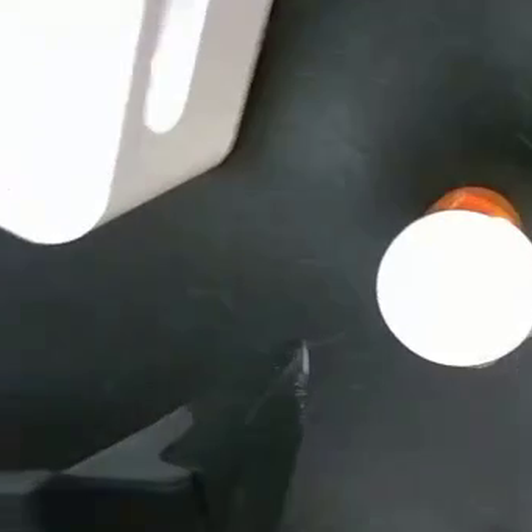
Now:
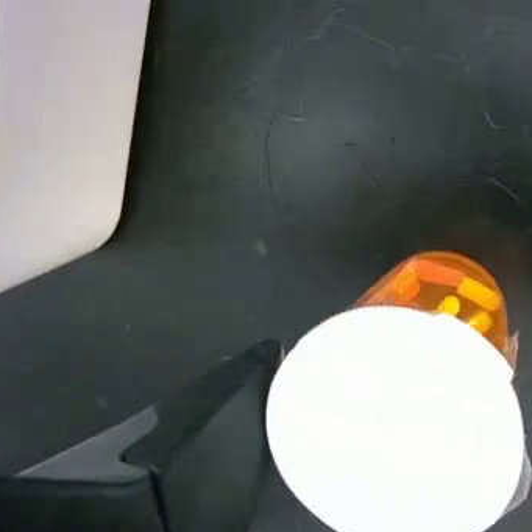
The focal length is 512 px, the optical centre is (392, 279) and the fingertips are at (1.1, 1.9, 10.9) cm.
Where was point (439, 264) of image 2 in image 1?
[478, 194]
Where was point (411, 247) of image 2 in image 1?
[456, 182]
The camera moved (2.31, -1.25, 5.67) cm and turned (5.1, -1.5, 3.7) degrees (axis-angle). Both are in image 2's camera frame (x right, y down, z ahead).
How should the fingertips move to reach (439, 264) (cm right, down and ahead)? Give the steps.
Match in image 1: (478, 194)
Lens distortion: small
Without the rotation = (478, 194) rotated by (-5.1, 1.5, -3.7) degrees = (487, 234)
Parallax in x = 487 - 439 = 48 px
Pixels from centre = 487 - 392 = 95 px
Depth = (focal length × move right - pixels from centre × move ahead) / parallax = (512 × 2.31 - 95 × 5.67) / 48 = (1182.72 - 538.65) / 48 = 644.07 / 48 = 13.4 cm
Right of the camera = (x - centre x) × depth / focal length = (439 - 392) × 13.4 / 512 = 1.2 cm
Down from the camera = (y - centre y) × depth / focal length = (264 - 279) × 13.4 / 512 = -0.4 cm
From the fingertips = (right, down, depth) - fingertips = (1.2, -0.4, 13.4) - (1.1, 1.9, 10.9) = (0.1, -2.3, 2.5) cm
Would the fingertips close on that exact spot? no
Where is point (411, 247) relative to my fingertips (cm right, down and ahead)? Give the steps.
Match in image 1: (456, 182)
Lens distortion: small
Without the rotation = (456, 182) rotated by (-5.1, 1.5, -3.7) degrees = (464, 224)
Parallax in x = 464 - 411 = 53 px
Pixels from centre = 464 - 392 = 72 px
Depth = (focal length × move right - pixels from centre × move ahead) / parallax = (512 × 2.31 - 72 × 5.67) / 53 = (1182.72 - 408.24) / 53 = 774.48 / 53 = 14.6 cm
Right of the camera = (x - centre x) × depth / focal length = (411 - 392) × 14.6 / 512 = 0.5 cm
Down from the camera = (y - centre y) × depth / focal length = (247 - 279) × 14.6 / 512 = -0.9 cm
From the fingertips = (right, down, depth) - fingertips = (0.5, -0.9, 14.6) - (1.1, 1.9, 10.9) = (-0.6, -2.8, 3.7) cm
Would the fingertips close on that exact spot? no
